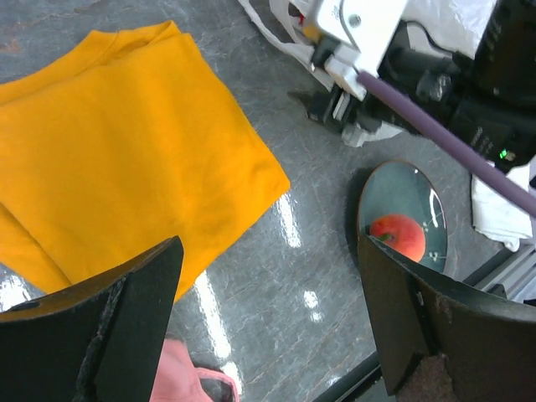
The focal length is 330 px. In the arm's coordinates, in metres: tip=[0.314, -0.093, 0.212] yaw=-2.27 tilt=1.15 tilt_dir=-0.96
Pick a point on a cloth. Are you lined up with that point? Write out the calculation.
Cloth: at (131, 151)
Where the gripper would land if lowered vertically: (169, 255)
Gap right in the image ≈ -0.043 m
Gap up in the image ≈ 0.095 m
Image right, in the arm's axes = (cos(yaw), sin(yaw)) = (cos(-2.27), sin(-2.27)) = (-0.644, -0.765)
Image up, in the arm's axes = (-sin(yaw), cos(yaw)) = (0.765, -0.644)
Move = gap right × image right + gap up × image up = -0.043 × (-0.644, -0.765) + 0.095 × (0.765, -0.644) = (0.100, -0.028) m
New position = tip + move = (0.314, -0.093) + (0.100, -0.028) = (0.414, -0.121) m
Distance to move = √(0.100² + (-0.028)²) = 0.104 m
Lined up (within 0.02 m)? 0.104 ≥ 0.02, so no
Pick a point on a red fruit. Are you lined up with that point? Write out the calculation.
Red fruit: at (395, 229)
Where the gripper would land if lowered vertically: (169, 255)
Gap right in the image ≈ 0.277 m
Gap up in the image ≈ 0.037 m
Image right, in the arm's axes = (cos(yaw), sin(yaw)) = (cos(-2.27), sin(-2.27)) = (-0.644, -0.765)
Image up, in the arm's axes = (-sin(yaw), cos(yaw)) = (0.765, -0.644)
Move = gap right × image right + gap up × image up = 0.277 × (-0.644, -0.765) + 0.037 × (0.765, -0.644) = (-0.150, -0.236) m
New position = tip + move = (0.314, -0.093) + (-0.150, -0.236) = (0.164, -0.329) m
Distance to move = √((-0.150)² + (-0.236)²) = 0.280 m
Lined up (within 0.02 m)? 0.280 ≥ 0.02, so no
